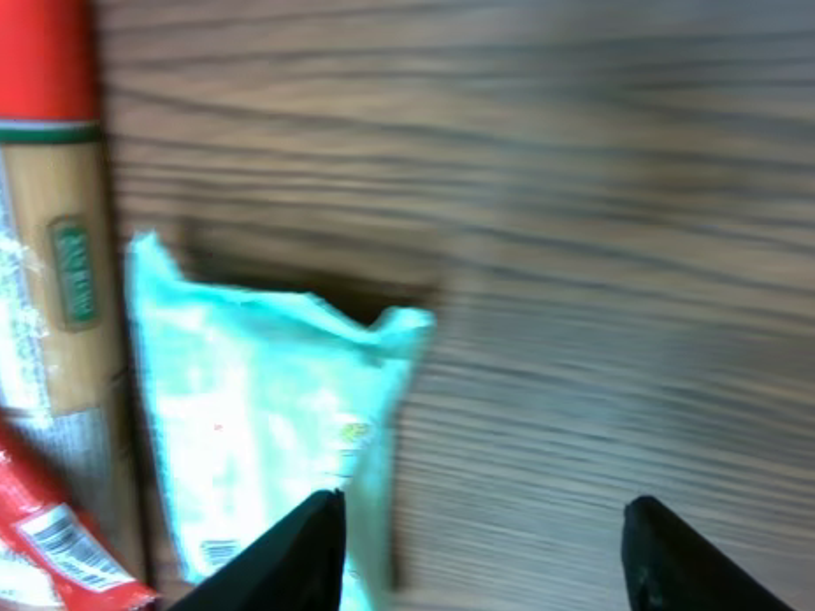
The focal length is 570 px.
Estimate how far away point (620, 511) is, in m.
0.168
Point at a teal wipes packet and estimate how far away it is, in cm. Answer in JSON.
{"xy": [273, 380], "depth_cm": 14.6}
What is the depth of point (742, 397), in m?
0.146
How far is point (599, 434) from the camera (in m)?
0.159
